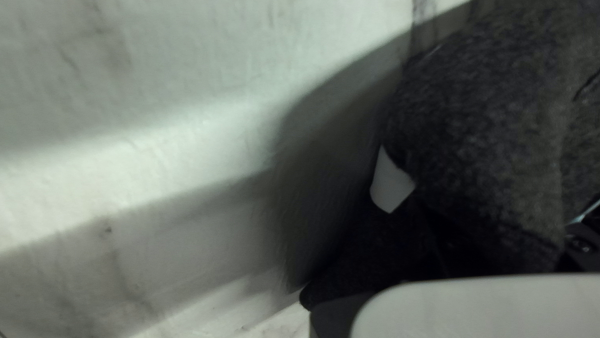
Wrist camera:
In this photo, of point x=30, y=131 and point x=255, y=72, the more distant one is point x=255, y=72.
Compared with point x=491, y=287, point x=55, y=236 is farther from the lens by 4.8 cm.
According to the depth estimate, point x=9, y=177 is 10.4 cm from the camera.
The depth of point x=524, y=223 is 11.3 cm.
